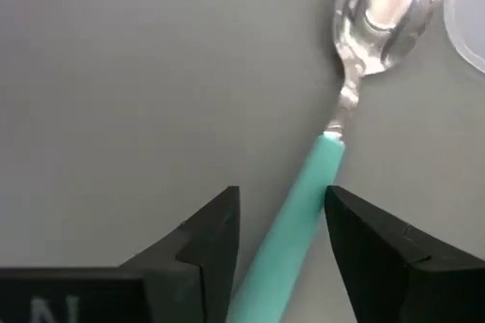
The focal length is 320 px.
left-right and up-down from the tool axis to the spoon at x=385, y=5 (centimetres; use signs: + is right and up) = (+3.9, +6.5)
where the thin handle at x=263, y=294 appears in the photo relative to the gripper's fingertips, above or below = below
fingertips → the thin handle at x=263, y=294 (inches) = 1.4
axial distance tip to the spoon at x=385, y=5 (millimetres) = 39
